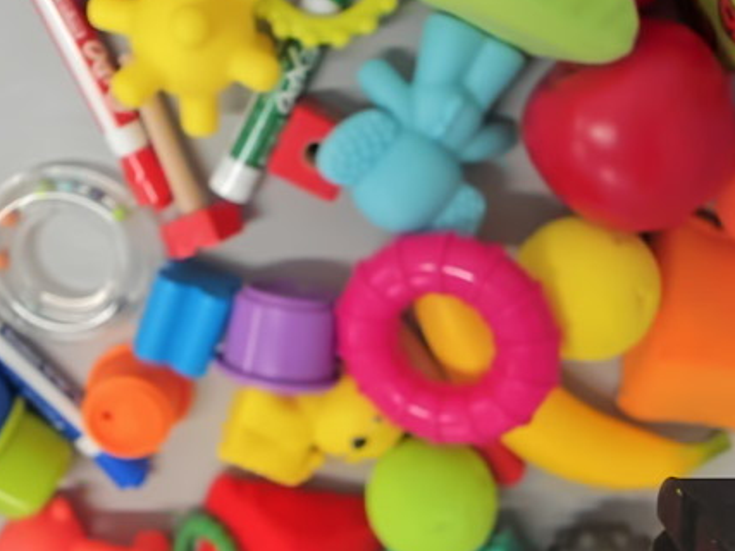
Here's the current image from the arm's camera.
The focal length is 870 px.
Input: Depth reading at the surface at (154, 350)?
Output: 38.6 cm
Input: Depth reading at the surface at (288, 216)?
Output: 40.2 cm
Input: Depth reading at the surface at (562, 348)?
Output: 36.4 cm
